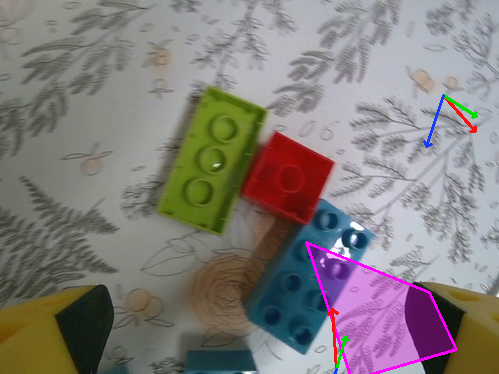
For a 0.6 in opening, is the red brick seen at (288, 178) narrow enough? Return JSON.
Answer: {"answer": false}
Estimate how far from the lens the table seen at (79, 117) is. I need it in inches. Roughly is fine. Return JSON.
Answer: {"answer_in": 6}
